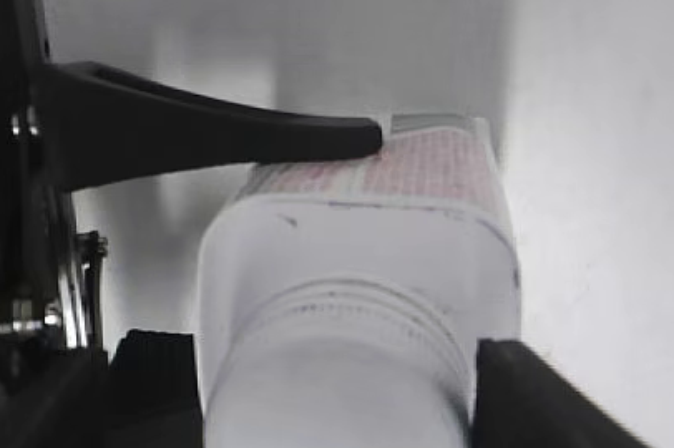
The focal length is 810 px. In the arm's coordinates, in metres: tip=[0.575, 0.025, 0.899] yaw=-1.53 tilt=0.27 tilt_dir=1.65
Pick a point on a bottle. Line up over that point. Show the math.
Bottle: at (354, 279)
Spot straight below the gripper: (292, 404)
Offset right in the image: about 0.006 m
Offset up in the image: about 0.013 m
Image right, in the arm's axes = (cos(yaw), sin(yaw)) = (cos(-1.53), sin(-1.53)) = (0.041, -0.999)
Image up, in the arm's axes = (-sin(yaw), cos(yaw)) = (0.999, 0.041)
Move = offset right * image right + offset up * image up = 0.006 * (0.041, -0.999) + 0.013 * (0.999, 0.041) = (0.013, -0.005) m
Goal = tip + move = (0.575, 0.025) + (0.013, -0.005) = (0.588, 0.020) m
Distance to move = sqrt(0.013^2 + (-0.005)^2) = 0.014 m
Lined up already (within 0.02 m)? 0.014 < 0.02, so yes
